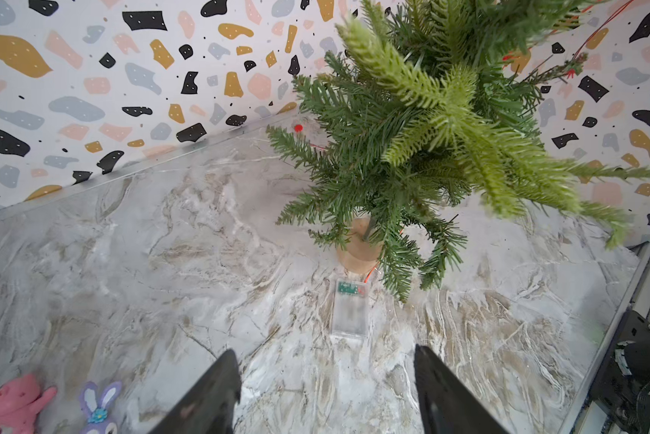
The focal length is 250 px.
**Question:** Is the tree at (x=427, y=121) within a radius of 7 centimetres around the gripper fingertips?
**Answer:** no

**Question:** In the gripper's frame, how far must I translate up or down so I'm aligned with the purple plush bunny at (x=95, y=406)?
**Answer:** down by 20.8 centimetres

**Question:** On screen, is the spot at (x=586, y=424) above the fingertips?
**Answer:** no

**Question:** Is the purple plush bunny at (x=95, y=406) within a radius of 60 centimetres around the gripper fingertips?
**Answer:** yes

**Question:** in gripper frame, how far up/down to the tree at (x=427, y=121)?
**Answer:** up by 6.6 centimetres

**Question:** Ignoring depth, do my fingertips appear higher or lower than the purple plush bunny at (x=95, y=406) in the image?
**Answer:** higher

